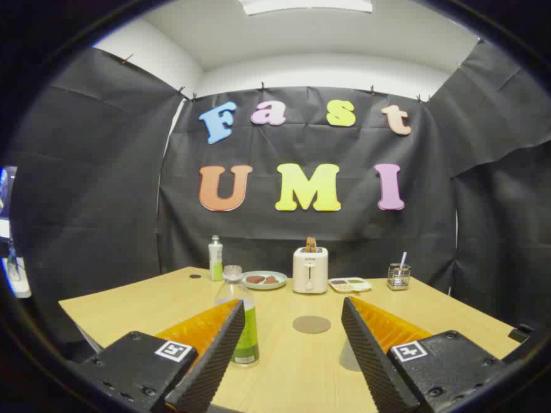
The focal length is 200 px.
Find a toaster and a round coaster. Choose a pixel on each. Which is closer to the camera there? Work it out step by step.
Toaster: at (310, 270), depth ≈ 66.1 cm
Round coaster: at (311, 324), depth ≈ 41.5 cm
Comparison: 41.5 < 66.1
Answer: round coaster
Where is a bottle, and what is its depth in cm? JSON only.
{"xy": [249, 331], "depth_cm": 24.3}
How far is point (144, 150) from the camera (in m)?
0.785
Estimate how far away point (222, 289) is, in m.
0.263
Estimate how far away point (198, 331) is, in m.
0.088
